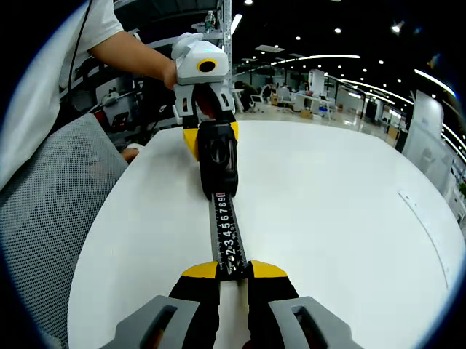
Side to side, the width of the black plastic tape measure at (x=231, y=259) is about 2.2 centimetres.
